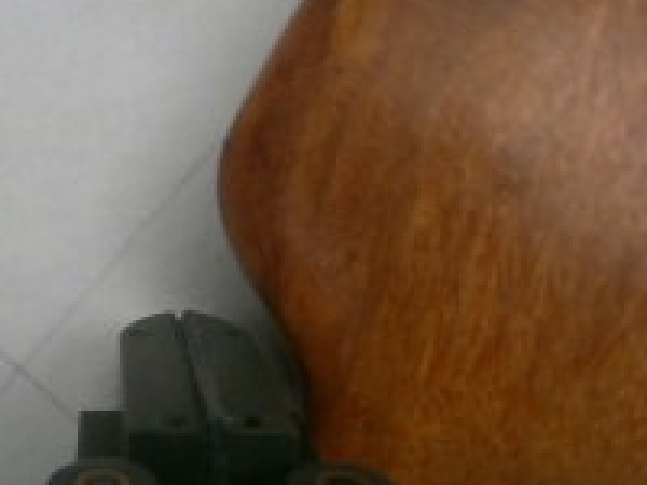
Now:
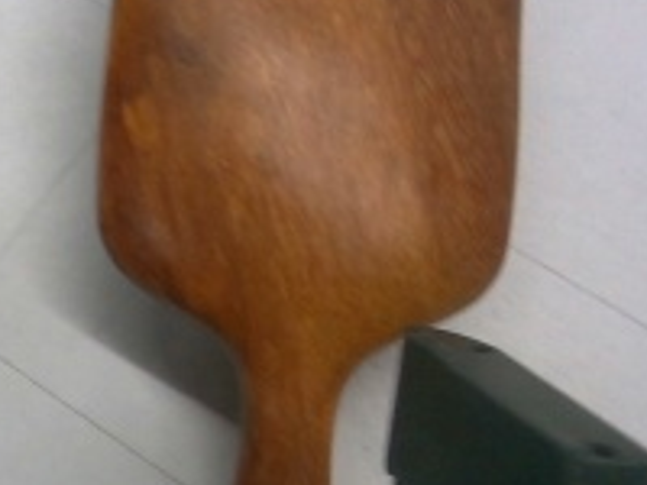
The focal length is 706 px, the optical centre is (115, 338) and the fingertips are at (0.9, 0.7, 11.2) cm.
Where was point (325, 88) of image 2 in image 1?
out of view
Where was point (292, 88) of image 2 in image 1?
[627, 71]
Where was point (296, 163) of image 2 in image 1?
[559, 189]
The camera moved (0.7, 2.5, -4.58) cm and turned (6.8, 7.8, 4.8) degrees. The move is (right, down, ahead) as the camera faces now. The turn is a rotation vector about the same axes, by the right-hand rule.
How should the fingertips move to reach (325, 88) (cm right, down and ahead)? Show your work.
Match in image 1: out of view, so can't triangulate
Depth: about 13.1 cm
Right of the camera = (x - centre x) * depth / focal length = (325 - 115) * 13.1 / 706 = 3.9 cm
Down from the camera = (y - centre y) * depth / focal length = (88 - 338) * 13.1 / 706 = -4.6 cm
From the fingertips = (right, down, depth) - fingertips = (3.9, -4.6, 13.1) - (0.9, 0.7, 11.2) = (3.0, -5.3, 1.9) cm
Is that point where the fingertips would close? no
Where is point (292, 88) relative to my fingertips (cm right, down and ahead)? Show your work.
Match in image 1: (627, 71)
Lens distortion: small
Without the rotation = (627, 71) rotated by (-6.8, -7.8, -4.8) degrees = (460, 147)
Parallax in x = 460 - 292 = 168 px
Pixels from centre = 460 - 115 = 345 px
Depth = (focal length * move right - pixels from centre * move ahead) / parallax = (706 * 0.7 - 345 * (-4.58)) / 168 = (494.2 - (-1580.1)) / 168 = 2074.3 / 168 = 12.3 cm
Right of the camera = (x - centre x) * depth / focal length = (292 - 115) * 12.3 / 706 = 3.1 cm
Down from the camera = (y - centre y) * depth / focal length = (88 - 338) * 12.3 / 706 = -4.4 cm
From the fingertips = (right, down, depth) - fingertips = (3.1, -4.4, 12.3) - (0.9, 0.7, 11.2) = (2.2, -5.1, 1.1) cm
Is that point where the fingertips would close? no
